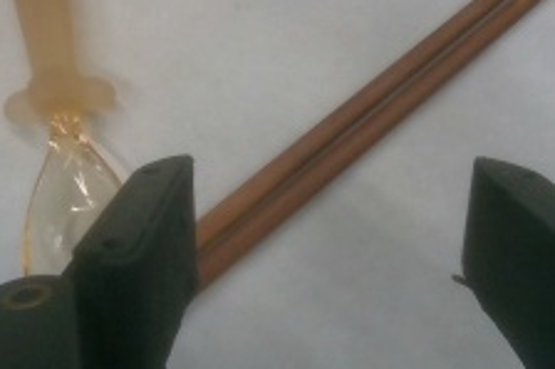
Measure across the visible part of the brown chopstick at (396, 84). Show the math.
Physical span ≈ 1.2 cm
Edges: (386, 72), (414, 106)
Span in pixels = √((414 − 386)² + (106 − 72)²) = 44 px
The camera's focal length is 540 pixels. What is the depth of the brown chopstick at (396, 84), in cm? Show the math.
Depth = focal length × physical span ÷ span in pixels = 540 × 1.2 ÷ 44 = 14.7 cm
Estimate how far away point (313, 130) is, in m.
0.145
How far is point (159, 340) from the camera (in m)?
0.075
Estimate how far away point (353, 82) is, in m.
0.149
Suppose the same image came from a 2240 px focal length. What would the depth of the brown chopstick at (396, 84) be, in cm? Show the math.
Depth = focal length × physical span ÷ span in pixels = 2240 × 1.2 ÷ 44 = 61.1 cm
